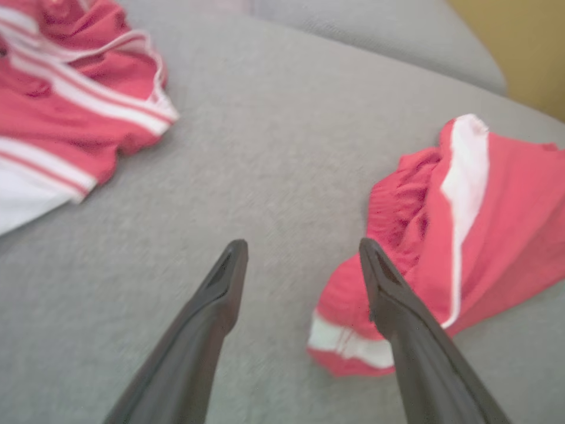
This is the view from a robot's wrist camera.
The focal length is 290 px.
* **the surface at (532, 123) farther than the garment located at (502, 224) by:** 0.241 metres
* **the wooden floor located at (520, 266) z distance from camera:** no wooden floor visible
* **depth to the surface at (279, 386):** 0.141 metres
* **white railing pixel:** not visible
